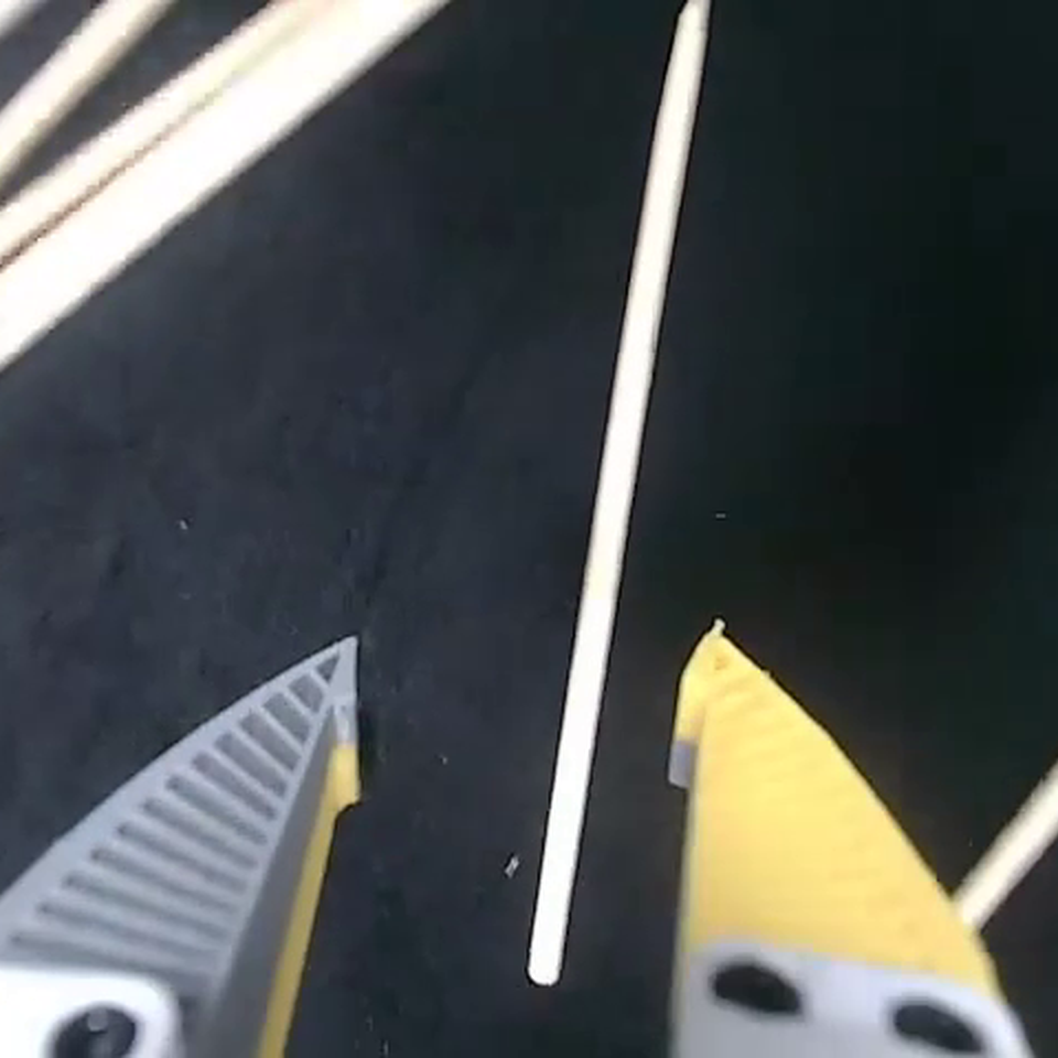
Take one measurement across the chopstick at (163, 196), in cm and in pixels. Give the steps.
Actual span ≈ 1.2 cm
Edge pixels: (137, 164), (182, 219)
Span in the image = √((182 − 137)² + (219 − 164)²) = 71 px
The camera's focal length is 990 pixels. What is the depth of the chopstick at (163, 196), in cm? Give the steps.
Distance = focal length × actual span / span in the image = 990 × 1.2 / 71 = 16.7 cm
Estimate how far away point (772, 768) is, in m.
0.108
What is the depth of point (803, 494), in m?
0.200
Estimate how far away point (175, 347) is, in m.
0.182
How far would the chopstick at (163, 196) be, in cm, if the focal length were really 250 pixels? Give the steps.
Distance = focal length × actual span / span in the image = 250 × 1.2 / 71 = 4.2 cm
